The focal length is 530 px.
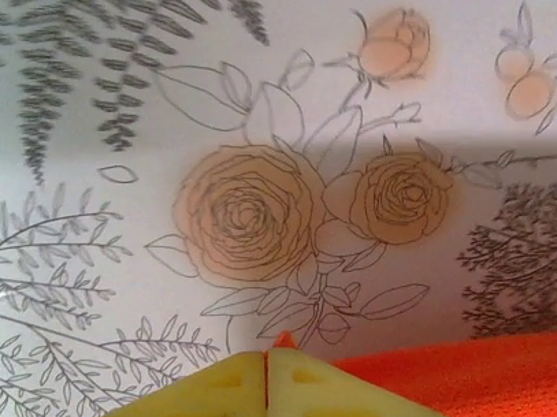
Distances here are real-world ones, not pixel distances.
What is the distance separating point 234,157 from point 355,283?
0.162ft

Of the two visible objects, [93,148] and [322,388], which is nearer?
[322,388]

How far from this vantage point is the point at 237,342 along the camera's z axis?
154 mm

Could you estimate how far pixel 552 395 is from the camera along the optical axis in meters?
0.120

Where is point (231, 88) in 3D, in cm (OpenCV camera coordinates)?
(-1.2, -3.0, 13.3)

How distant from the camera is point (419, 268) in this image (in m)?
0.153

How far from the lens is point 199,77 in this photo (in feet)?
0.431

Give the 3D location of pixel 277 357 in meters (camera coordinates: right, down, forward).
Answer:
(0.000, 0.024, 0.088)

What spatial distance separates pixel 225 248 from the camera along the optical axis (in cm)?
14.5

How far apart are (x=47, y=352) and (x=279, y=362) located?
0.303ft

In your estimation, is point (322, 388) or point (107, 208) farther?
point (107, 208)

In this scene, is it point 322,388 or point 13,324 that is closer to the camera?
point 322,388

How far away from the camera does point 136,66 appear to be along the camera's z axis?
129 millimetres

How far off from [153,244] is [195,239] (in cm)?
1.1

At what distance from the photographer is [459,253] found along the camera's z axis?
15.2 cm

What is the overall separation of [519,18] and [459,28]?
0.016 meters

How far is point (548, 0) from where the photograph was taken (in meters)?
0.135
